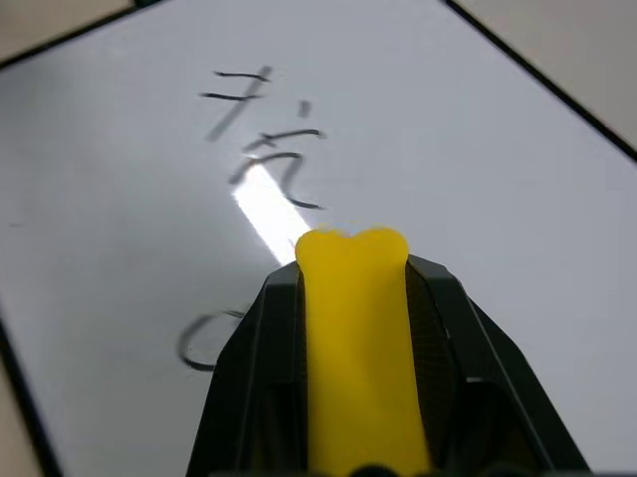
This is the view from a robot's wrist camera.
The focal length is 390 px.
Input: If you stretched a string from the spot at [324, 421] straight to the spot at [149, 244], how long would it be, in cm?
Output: The distance is about 8.1 cm.
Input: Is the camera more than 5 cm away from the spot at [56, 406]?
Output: yes
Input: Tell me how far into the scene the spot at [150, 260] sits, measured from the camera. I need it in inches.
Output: I'd estimate 4.8 in.
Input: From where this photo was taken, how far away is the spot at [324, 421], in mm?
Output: Approximately 75 mm.
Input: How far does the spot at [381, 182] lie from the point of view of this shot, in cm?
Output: I'd estimate 13.4 cm.
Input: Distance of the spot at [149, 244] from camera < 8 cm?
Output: no
